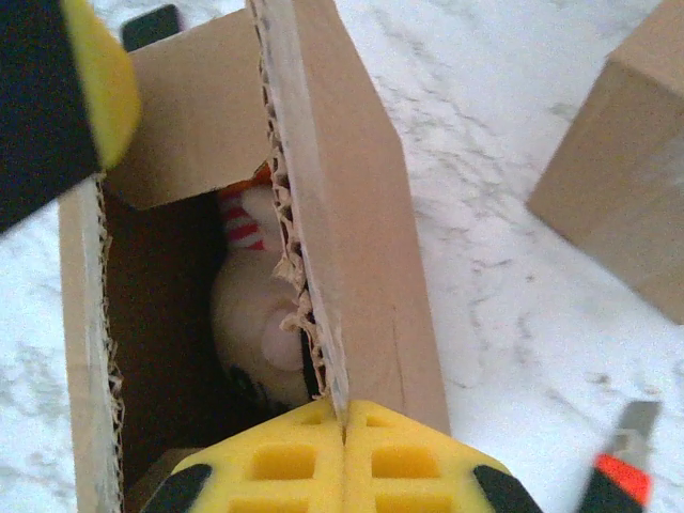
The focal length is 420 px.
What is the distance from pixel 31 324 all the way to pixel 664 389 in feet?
1.707

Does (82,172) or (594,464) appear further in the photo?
(594,464)

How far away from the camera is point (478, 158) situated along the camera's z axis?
1.147 feet

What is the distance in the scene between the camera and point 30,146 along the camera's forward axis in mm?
79

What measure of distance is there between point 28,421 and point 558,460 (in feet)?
1.404

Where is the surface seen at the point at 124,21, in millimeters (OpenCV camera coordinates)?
(-250, -274, 479)

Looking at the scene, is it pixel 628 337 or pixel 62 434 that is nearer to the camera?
pixel 628 337

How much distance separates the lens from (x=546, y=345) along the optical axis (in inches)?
11.84

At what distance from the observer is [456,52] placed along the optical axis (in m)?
0.381

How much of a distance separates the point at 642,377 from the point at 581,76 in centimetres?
24.5

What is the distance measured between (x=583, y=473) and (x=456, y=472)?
0.275 m

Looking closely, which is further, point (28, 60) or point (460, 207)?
point (460, 207)

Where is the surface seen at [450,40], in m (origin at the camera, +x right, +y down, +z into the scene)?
(0.101, -0.204, 0.387)

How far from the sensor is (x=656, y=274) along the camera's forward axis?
0.261m

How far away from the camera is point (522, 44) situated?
371 millimetres

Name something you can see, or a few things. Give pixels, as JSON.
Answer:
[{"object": "pale plush toy", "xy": [254, 321]}]

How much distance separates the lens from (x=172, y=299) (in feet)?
0.609

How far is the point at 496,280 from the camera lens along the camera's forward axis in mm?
320
